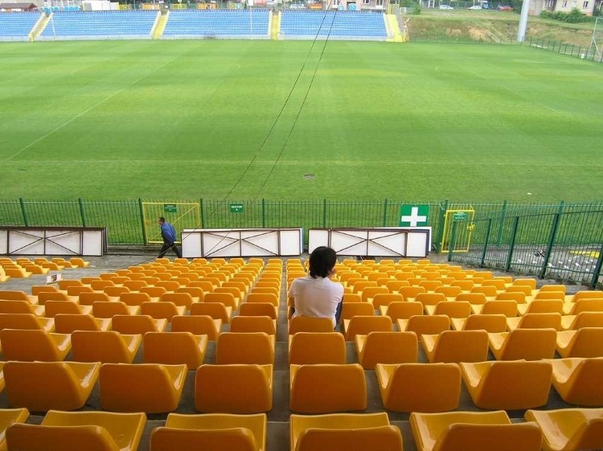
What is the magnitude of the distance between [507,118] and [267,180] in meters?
16.9

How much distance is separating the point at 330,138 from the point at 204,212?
981cm

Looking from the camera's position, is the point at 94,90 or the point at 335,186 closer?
the point at 335,186

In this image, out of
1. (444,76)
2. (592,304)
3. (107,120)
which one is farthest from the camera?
(444,76)

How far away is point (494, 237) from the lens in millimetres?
14227

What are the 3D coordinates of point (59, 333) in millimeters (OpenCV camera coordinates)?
(-2707, 1202, 4676)

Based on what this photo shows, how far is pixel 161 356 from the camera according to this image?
153 inches

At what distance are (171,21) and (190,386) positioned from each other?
71.0m

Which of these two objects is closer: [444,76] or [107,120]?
[107,120]

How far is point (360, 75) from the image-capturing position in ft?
120

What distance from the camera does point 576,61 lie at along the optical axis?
155 feet

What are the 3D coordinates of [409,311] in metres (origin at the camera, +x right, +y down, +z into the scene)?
(1.39, 1.11, 5.39)

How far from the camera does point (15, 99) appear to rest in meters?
28.8

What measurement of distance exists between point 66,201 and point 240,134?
9885 mm

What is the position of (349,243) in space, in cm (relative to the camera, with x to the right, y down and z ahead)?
(150, 57, 1292)

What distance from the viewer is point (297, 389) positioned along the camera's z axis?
3.13 m

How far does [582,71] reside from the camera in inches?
1620

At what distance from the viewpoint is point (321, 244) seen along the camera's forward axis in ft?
42.8

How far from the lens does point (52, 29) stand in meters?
61.3

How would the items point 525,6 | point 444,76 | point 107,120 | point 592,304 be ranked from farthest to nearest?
1. point 525,6
2. point 444,76
3. point 107,120
4. point 592,304

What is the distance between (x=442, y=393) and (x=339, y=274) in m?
5.78

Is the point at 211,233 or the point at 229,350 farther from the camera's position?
the point at 211,233

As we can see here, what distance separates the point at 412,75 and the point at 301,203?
2774cm
